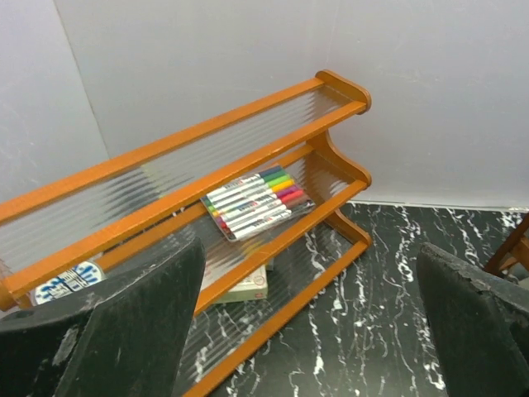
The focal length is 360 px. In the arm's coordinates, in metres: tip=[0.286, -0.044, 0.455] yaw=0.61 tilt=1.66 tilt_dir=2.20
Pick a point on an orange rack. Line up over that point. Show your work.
Orange rack: at (176, 178)
Spot straight below the gripper: below the picture
Error right in the picture ≈ -0.124 m
Error up in the picture ≈ 0.199 m
Picture right, in the arm's axes = (cos(yaw), sin(yaw)) = (cos(0.61), sin(0.61)) = (0.820, 0.573)
Picture up, in the arm's axes = (-sin(yaw), cos(yaw)) = (-0.573, 0.820)
Move = error right · picture right + error up · picture up = -0.124 · (0.820, 0.573) + 0.199 · (-0.573, 0.820) = (-0.216, 0.092) m
Goal = tip + move = (0.286, -0.044) + (-0.216, 0.092) = (0.070, 0.048) m
Length of the move = √((-0.216)² + 0.092²) = 0.235 m
Lined up before moving (within 0.02 m)? 0.235 ≥ 0.02, so no
